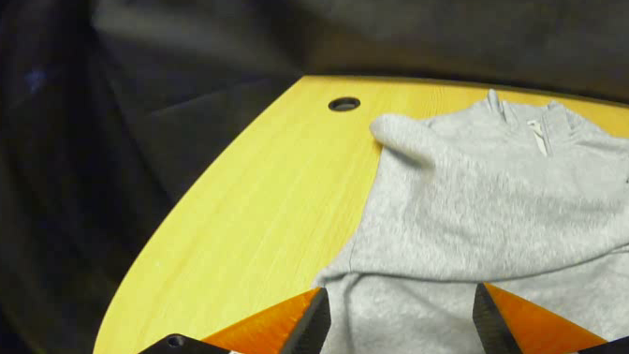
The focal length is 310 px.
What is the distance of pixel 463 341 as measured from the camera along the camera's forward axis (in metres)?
0.161

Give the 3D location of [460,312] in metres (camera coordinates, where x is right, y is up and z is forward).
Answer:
(0.099, -0.116, 0.181)

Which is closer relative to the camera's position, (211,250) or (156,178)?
(211,250)

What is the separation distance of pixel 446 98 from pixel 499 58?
0.140 m

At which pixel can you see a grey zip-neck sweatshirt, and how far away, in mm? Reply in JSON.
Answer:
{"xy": [519, 227], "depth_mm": 195}

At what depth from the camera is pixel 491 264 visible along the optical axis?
0.625ft

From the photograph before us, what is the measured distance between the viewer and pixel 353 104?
486mm

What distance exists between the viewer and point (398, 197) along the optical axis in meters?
0.268

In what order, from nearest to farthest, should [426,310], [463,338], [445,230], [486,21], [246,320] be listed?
[246,320]
[463,338]
[426,310]
[445,230]
[486,21]

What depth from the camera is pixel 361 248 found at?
238 mm

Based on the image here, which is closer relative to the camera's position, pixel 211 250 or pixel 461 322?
pixel 461 322

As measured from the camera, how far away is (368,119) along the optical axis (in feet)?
1.429

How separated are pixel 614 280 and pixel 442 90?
442mm

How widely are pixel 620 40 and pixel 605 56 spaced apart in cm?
5.0

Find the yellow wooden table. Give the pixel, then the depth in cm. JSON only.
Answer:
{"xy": [256, 208], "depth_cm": 32.9}

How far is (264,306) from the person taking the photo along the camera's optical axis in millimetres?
232

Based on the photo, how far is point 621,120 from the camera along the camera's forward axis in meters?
0.307

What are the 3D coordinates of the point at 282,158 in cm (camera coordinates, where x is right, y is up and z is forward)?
(-4.3, 2.6, 39.4)

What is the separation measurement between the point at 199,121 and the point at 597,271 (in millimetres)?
742
